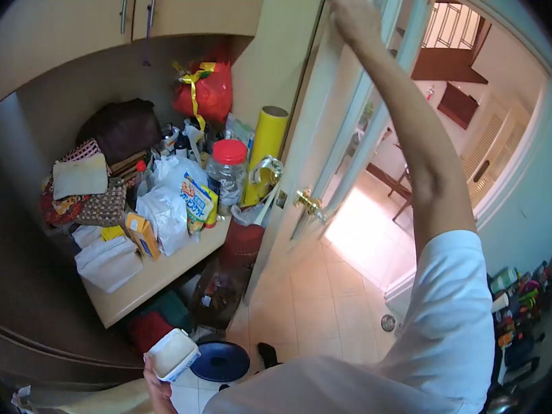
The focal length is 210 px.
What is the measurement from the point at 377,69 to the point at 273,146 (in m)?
0.443

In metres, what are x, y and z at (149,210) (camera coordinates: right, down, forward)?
(-0.366, 0.011, 0.538)

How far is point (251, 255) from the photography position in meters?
0.813

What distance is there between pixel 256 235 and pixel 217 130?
0.463m

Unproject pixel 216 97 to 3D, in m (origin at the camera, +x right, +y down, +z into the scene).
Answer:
(-0.193, -0.361, 0.617)

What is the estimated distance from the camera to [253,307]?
1.299 metres

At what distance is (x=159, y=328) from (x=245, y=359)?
0.485 m

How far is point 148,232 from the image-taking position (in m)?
0.499

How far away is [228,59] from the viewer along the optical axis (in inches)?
23.14

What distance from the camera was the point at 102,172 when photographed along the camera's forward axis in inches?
19.97

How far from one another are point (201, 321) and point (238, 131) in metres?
1.098

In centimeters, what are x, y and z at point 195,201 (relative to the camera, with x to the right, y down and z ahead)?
(-26.0, -1.7, 65.5)

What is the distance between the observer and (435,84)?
5.339ft

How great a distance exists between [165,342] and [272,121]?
2.193 ft

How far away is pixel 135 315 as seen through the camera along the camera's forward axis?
654 millimetres

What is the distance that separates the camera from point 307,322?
1.337 m

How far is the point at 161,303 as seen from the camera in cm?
77.2
